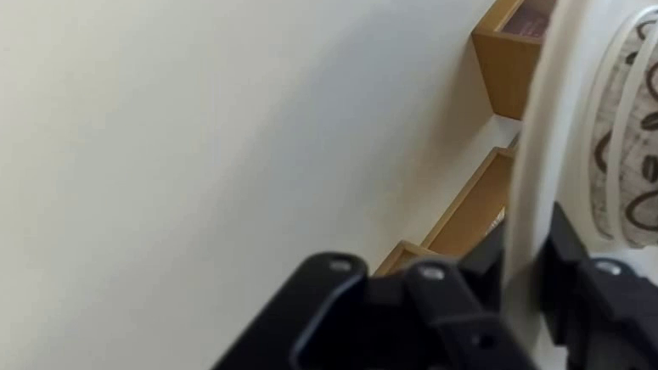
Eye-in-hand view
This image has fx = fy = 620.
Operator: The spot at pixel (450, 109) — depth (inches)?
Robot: about 22.5 inches
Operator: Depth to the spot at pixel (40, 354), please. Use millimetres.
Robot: about 354 millimetres
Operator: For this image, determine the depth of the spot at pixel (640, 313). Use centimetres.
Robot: about 10.2 centimetres
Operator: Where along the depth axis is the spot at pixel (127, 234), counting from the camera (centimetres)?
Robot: about 37.1 centimetres
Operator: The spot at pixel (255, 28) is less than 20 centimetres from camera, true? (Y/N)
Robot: N
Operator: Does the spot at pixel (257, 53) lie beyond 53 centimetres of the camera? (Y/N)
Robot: N
